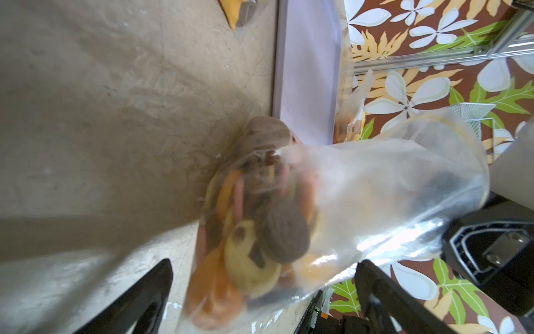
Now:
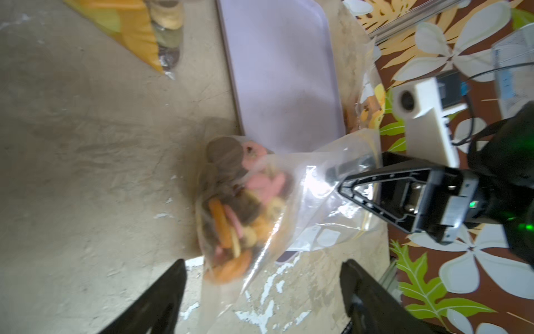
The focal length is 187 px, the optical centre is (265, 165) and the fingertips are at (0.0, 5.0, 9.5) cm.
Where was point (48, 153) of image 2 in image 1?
[95, 83]
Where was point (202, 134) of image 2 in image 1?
[248, 113]
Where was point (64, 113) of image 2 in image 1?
[127, 32]
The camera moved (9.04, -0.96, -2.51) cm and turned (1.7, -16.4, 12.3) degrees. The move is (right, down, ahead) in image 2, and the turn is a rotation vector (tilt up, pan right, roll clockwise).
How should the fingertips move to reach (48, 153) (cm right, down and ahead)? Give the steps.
In image 1: (95, 83)
Lens distortion: small
Corrected for the turn = (95, 83) rotated by (-1.7, 16.4, -12.3) degrees = (165, 129)
Shift in x = 165 − 48 = 117 px
Pixels from centre = 165 − 265 = -100 px
Depth = (focal length × move right − pixels from centre × move ahead) ÷ shift = (187 × 9.04 − (-100) × (-2.51)) ÷ 117 = (1690.48 − 251) ÷ 117 = 1439.48 ÷ 117 = 12.3 cm
Right of the camera = (x − centre x) × depth ÷ focal length = (48 − 265) × 12.3 ÷ 187 = -14.3 cm
Down from the camera = (y − centre y) × depth ÷ focal length = (153 − 165) × 12.3 ÷ 187 = -0.8 cm
Offset = (right, down, depth) − fingertips = (-14.3, -0.8, 12.3) − (0.0, 5.0, 9.5) = (-14.3, -5.8, 2.8) cm
If I closed now, would that point be between the fingertips? no
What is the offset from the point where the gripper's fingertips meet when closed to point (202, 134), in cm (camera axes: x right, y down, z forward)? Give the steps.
In image 1: (248, 113)
Lens distortion: small
Corrected for the turn = (248, 113) rotated by (-1.7, 16.4, -12.3) degrees = (291, 118)
Shift in x = 291 − 202 = 89 px
Pixels from centre = 291 − 265 = 26 px
Depth = (focal length × move right − pixels from centre × move ahead) ÷ shift = (187 × 9.04 − 26 × (-2.51)) ÷ 89 = (1690.48 − (-65.26)) ÷ 89 = 1755.74 ÷ 89 = 19.7 cm
Right of the camera ≈ -6.7 cm
Down from the camera ≈ -3.1 cm
Offset = (right, down, depth) − fingertips = (-6.7, -3.1, 19.7) − (0.0, 5.0, 9.5) = (-6.7, -8.1, 10.2) cm
If I closed now, would that point be between the fingertips? no
